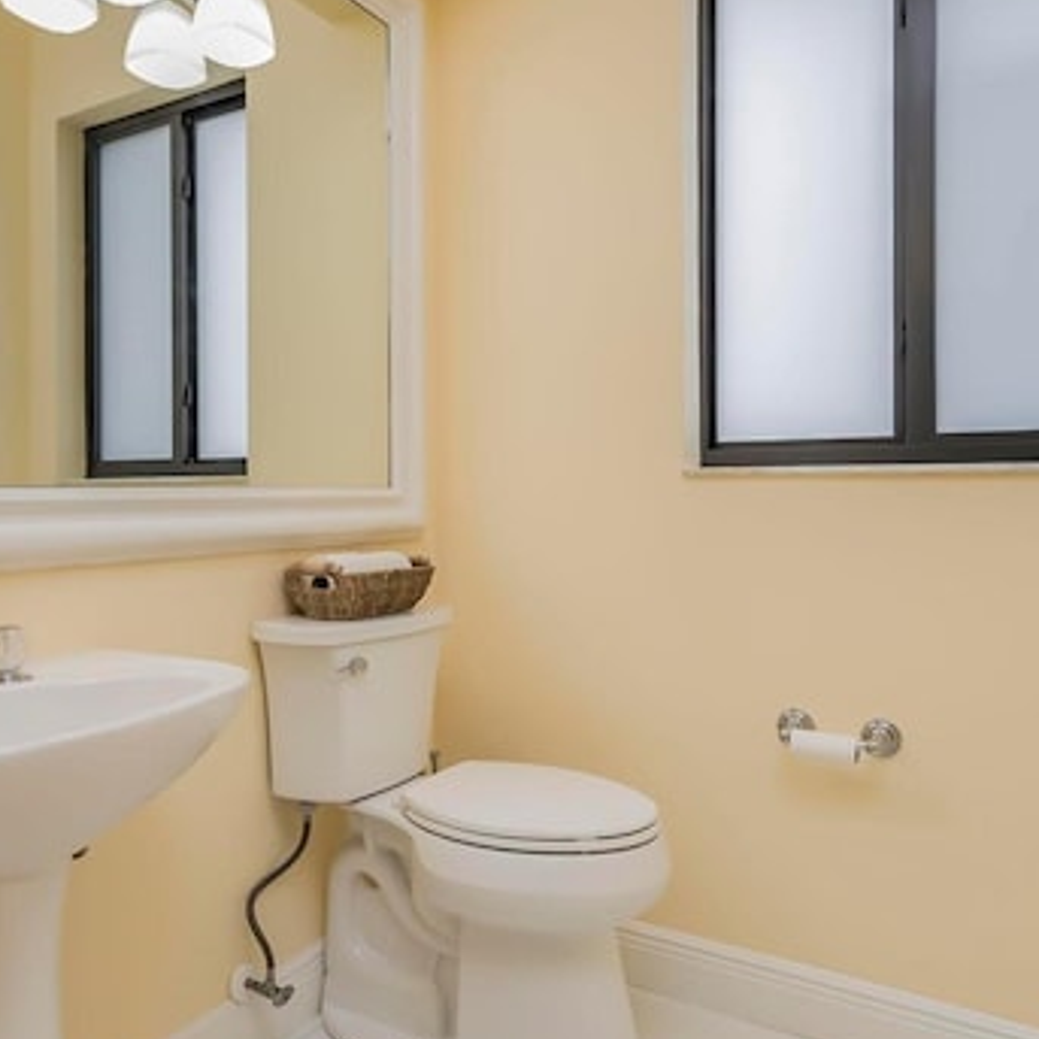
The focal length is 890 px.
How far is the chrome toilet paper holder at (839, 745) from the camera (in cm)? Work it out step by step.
Endpoints: (775, 728), (903, 743)
Physical size ≈ 23.1 cm
Apparent size = √((903 − 775)² + (743 − 728)²) = 129 px
Distance from the camera = focal length × physical size ÷ apparent size = 890 × 23.1 ÷ 129 = 159.4 cm
